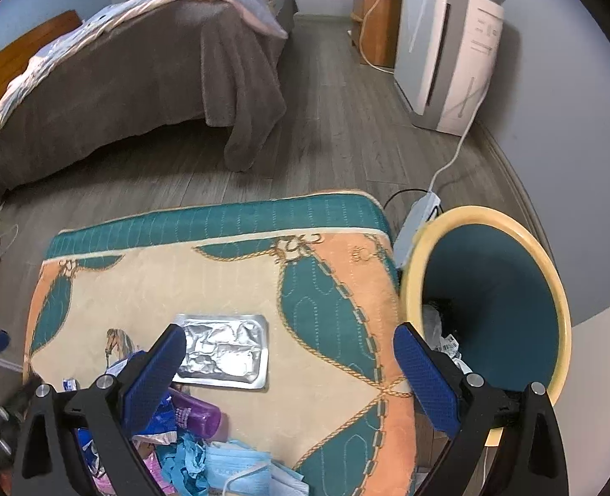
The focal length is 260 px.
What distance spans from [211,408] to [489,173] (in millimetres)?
951

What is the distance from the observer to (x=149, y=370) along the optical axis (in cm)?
6.9

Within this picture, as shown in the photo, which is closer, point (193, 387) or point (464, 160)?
point (193, 387)

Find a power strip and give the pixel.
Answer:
(417, 221)

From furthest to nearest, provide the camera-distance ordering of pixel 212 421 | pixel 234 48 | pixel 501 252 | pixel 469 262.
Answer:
pixel 234 48 → pixel 469 262 → pixel 501 252 → pixel 212 421

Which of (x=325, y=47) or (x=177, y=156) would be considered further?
(x=325, y=47)

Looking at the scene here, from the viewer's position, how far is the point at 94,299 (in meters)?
0.24

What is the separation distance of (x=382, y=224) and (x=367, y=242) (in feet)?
0.13

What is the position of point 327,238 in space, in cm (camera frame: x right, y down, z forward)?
(2.3, -0.9, 26.3)

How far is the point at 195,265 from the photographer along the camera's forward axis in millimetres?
255

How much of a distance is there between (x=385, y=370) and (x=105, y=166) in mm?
1066

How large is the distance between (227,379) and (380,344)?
138 millimetres

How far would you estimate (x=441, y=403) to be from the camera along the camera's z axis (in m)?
0.06

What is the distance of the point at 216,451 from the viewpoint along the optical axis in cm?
14.4

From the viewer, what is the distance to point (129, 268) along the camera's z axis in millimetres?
255

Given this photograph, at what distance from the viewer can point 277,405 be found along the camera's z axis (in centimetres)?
18.9

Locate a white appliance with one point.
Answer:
(448, 53)

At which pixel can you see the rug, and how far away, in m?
[218,284], 0.246 m

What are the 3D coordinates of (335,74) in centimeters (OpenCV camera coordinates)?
(15.9, -83.4, 102.9)

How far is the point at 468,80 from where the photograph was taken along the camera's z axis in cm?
57.8

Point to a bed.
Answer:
(134, 74)
